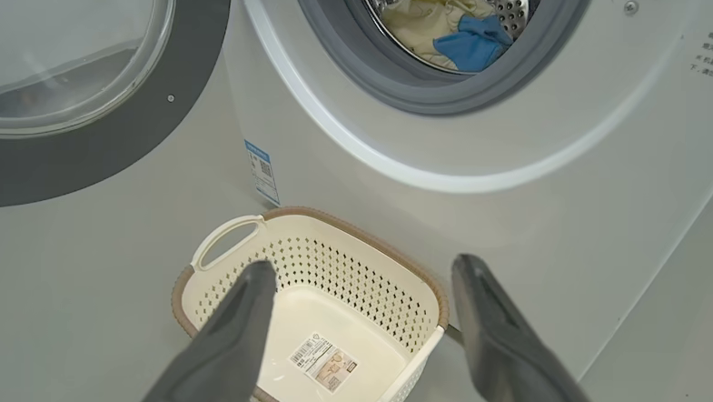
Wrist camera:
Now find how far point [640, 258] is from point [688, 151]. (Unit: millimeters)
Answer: 102 millimetres
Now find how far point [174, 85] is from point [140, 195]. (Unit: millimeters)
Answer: 402 millimetres
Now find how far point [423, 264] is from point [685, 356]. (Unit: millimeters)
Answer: 382 millimetres
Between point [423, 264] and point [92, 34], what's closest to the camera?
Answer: point [92, 34]
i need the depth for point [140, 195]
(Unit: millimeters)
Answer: 854 millimetres
